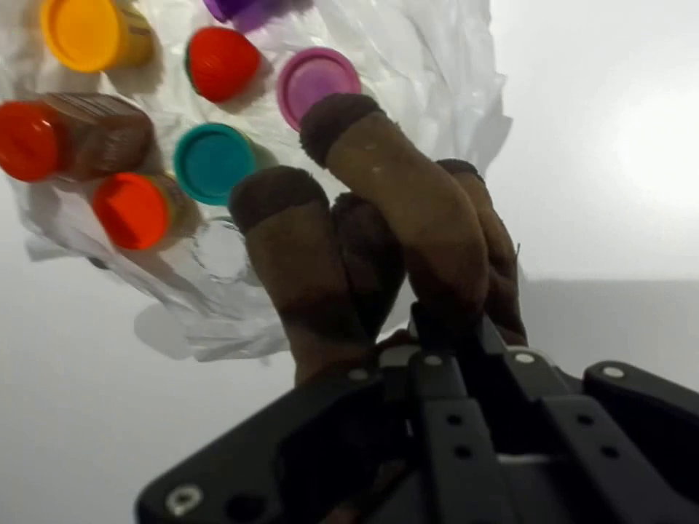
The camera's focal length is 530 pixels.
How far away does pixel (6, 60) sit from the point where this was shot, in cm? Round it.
Looks like 32 centimeters.

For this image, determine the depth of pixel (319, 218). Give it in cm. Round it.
Looks like 15 centimeters.

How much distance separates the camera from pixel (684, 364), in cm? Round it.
Depth: 38 centimeters.

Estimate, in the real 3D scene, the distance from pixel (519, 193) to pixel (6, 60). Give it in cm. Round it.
Close to 33 centimeters.

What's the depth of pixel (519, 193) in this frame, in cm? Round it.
Around 37 centimeters.

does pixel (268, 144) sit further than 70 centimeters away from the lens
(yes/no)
no

